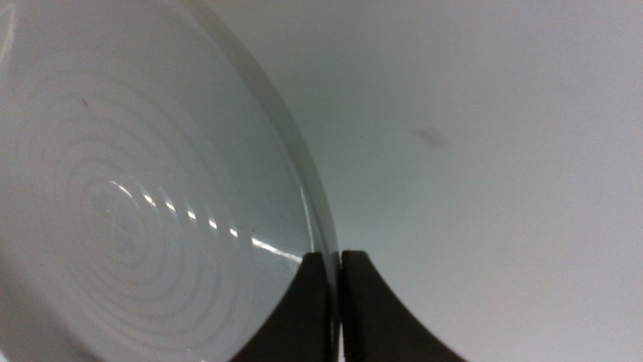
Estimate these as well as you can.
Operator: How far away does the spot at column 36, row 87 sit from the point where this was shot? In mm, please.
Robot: 117 mm
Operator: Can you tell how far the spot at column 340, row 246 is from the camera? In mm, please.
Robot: 215 mm
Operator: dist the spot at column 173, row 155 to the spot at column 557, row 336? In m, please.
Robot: 0.192 m
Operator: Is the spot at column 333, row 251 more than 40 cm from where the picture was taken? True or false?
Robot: false
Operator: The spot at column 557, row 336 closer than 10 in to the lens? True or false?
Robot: true
